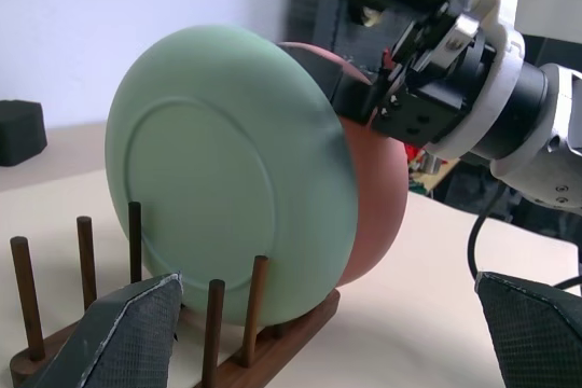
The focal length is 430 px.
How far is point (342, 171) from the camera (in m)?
0.22
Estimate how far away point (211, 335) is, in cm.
21.6
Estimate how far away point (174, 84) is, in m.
0.23
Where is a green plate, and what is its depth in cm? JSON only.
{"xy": [224, 136], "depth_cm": 22.6}
